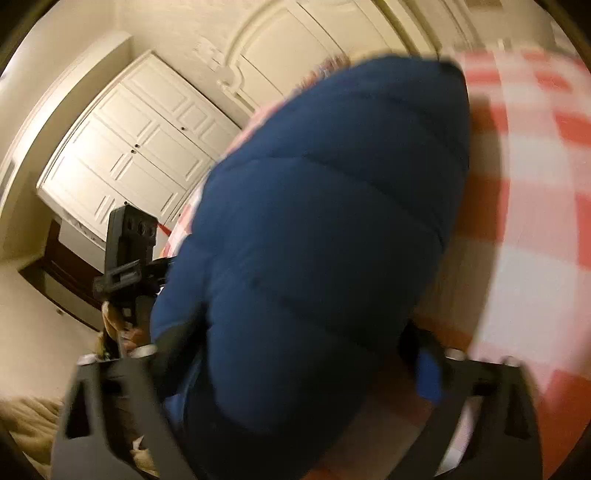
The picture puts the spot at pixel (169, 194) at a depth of 1.79 meters.
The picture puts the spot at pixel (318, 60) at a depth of 0.92 meters.
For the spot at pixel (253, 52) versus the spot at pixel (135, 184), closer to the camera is the spot at pixel (253, 52).
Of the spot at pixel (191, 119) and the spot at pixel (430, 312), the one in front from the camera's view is the spot at pixel (430, 312).
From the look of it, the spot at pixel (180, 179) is 1.82 meters from the camera.
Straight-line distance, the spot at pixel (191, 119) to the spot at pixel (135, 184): 0.79 meters.
